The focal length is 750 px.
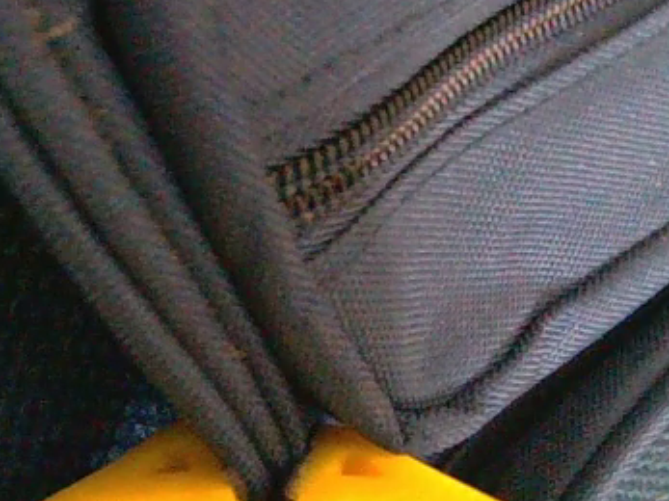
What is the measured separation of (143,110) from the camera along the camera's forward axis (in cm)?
6.9

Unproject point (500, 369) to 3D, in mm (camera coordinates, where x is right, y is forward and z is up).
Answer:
(22, 104, -16)

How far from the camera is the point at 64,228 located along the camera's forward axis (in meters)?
0.065

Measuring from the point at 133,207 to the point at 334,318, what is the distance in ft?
0.082

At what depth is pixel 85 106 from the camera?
0.065 m

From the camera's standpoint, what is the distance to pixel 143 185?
0.069 m

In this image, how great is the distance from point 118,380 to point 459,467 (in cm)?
5.2

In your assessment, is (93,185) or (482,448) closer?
(93,185)

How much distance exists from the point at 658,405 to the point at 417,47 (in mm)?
69

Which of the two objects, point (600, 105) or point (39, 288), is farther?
point (600, 105)

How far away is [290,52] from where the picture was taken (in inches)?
3.01

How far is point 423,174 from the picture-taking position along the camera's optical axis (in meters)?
0.089

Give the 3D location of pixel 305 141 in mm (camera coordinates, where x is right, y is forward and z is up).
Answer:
(-3, 80, 12)

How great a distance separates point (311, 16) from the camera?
0.077 meters

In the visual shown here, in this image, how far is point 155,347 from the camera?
7.1 cm

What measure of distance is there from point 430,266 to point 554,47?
3.5cm

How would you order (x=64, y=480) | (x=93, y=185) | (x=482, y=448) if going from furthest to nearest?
(x=482, y=448)
(x=64, y=480)
(x=93, y=185)

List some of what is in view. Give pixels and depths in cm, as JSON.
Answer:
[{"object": "student bag", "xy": [498, 212], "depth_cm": 9.9}]
